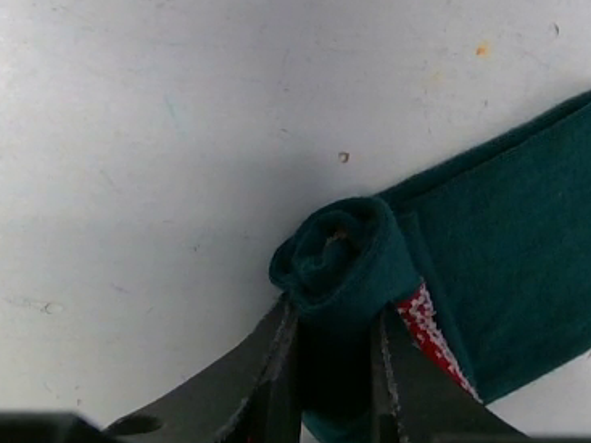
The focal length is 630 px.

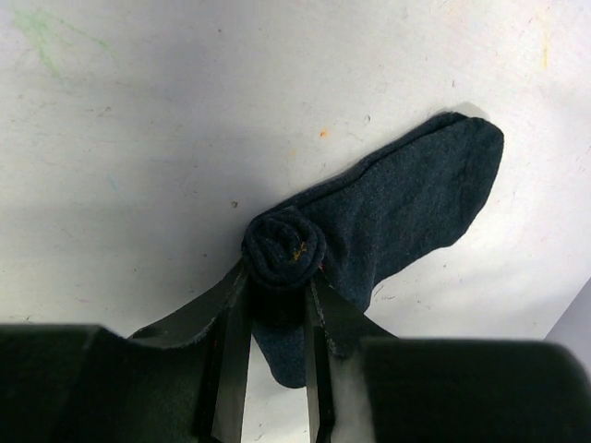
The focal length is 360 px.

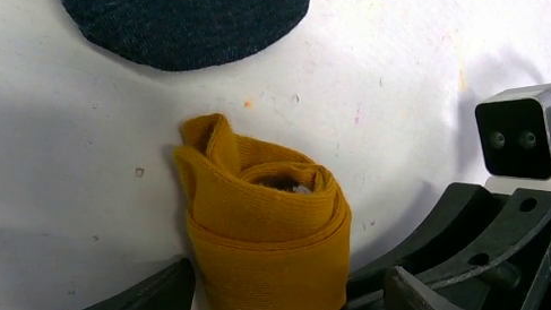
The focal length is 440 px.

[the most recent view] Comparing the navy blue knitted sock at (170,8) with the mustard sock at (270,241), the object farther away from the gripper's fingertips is the navy blue knitted sock.
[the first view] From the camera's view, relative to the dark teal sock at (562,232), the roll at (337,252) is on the left.
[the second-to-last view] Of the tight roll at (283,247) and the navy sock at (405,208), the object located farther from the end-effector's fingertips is the navy sock.
